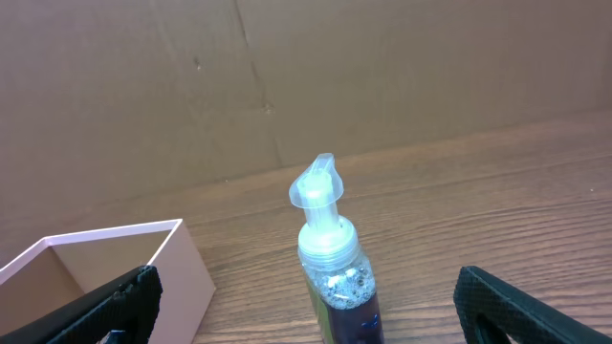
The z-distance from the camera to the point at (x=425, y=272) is 322 mm.
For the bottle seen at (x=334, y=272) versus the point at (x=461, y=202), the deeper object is the point at (x=461, y=202).
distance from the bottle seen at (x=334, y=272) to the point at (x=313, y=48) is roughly 439 mm
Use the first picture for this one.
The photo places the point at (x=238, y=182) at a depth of 627 mm.
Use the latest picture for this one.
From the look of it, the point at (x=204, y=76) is 566 mm from the camera.
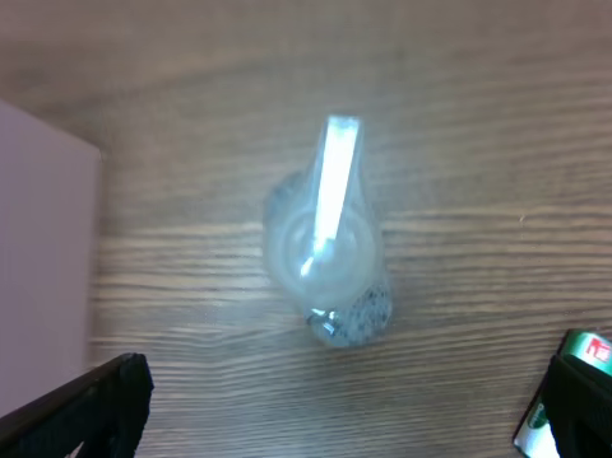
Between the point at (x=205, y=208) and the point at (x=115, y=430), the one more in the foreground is the point at (x=115, y=430).
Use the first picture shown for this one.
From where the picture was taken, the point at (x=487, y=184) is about 433 mm away.
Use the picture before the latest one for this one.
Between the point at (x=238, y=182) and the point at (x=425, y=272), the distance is 408 mm.
